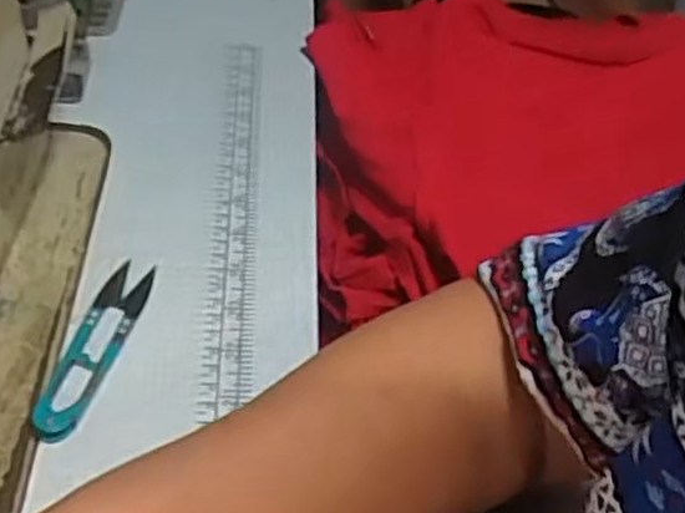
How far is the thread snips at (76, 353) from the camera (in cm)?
40.4
